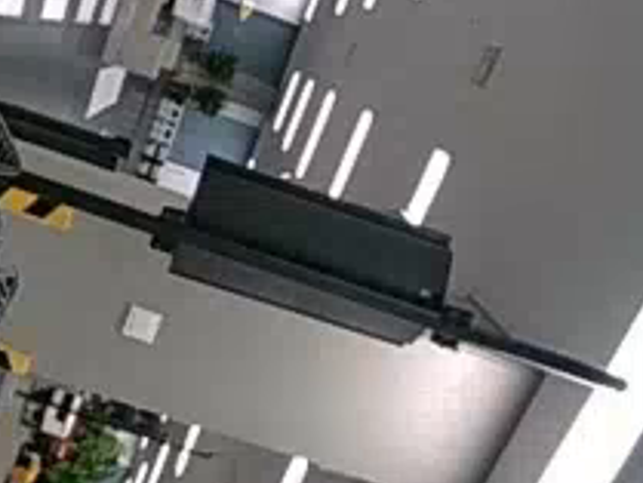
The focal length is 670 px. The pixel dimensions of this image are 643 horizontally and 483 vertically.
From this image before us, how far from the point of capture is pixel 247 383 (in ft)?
8.33

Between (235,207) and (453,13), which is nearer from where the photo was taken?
(235,207)

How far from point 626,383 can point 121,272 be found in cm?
159.8

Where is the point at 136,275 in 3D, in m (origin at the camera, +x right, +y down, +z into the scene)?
(-0.672, 0.124, 2.354)

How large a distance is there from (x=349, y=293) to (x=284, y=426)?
1111mm

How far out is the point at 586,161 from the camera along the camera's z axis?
2.94 metres

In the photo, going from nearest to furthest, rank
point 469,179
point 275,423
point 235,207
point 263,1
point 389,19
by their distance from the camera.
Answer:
point 235,207 → point 275,423 → point 469,179 → point 389,19 → point 263,1

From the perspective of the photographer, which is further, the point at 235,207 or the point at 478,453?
the point at 478,453

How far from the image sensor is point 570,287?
2757mm

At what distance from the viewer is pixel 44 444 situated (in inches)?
339.22

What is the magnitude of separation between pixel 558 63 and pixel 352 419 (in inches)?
80.10

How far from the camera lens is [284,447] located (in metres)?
2.65

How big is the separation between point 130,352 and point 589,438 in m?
1.61

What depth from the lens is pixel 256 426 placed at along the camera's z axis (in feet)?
8.53

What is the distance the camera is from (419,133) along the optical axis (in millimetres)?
4986

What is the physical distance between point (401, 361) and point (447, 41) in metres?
3.21

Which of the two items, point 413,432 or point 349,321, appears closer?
point 349,321

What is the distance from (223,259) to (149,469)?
851.2 cm

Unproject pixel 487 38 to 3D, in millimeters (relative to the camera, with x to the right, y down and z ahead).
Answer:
(1025, -1284, 4349)

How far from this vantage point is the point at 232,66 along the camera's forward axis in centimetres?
1103.7

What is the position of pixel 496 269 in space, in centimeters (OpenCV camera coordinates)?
(81.6, 13.0, 333.0)

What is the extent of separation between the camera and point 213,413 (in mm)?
2557

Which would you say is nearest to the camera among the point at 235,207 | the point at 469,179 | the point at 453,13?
the point at 235,207
